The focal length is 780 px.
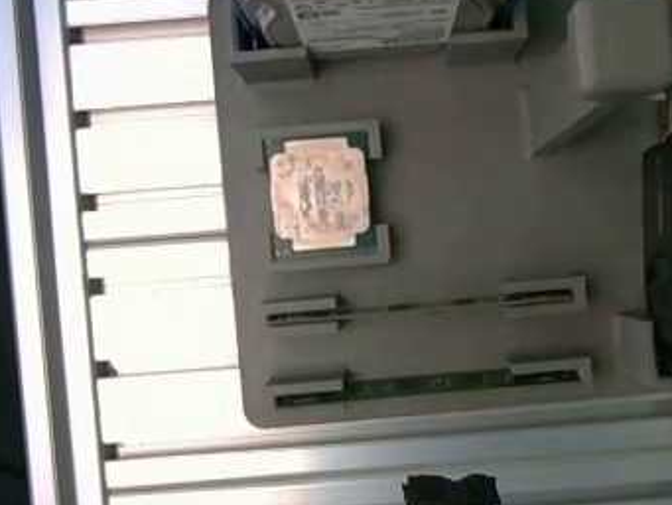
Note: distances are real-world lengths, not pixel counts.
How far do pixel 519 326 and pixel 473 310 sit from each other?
0.022m

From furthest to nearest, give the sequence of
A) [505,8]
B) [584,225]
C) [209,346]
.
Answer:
[209,346] > [584,225] > [505,8]

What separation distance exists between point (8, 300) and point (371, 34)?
1051 millimetres

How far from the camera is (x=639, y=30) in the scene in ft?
0.719

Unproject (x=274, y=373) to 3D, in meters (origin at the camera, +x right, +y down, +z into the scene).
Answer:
(-0.028, 0.057, 0.367)

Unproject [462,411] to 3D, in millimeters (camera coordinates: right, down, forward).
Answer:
(59, 75, 360)

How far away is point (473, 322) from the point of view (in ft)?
1.173

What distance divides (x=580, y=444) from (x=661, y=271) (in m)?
0.101

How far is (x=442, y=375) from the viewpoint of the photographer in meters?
0.359

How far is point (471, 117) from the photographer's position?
0.359 meters

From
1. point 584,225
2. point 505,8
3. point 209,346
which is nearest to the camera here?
point 505,8

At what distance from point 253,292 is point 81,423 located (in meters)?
0.106

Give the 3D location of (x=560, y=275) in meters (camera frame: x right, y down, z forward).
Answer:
(0.105, 0.011, 0.354)

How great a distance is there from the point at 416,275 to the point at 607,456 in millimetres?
128

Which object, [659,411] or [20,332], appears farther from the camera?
[20,332]

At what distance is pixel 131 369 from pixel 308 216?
0.387 ft

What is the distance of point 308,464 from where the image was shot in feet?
1.226

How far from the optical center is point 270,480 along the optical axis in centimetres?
37.5

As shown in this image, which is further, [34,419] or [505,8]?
[34,419]

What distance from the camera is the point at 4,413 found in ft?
4.020

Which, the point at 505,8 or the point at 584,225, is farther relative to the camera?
the point at 584,225

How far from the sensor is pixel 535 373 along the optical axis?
34.2 centimetres

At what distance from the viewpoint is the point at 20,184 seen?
38.4cm
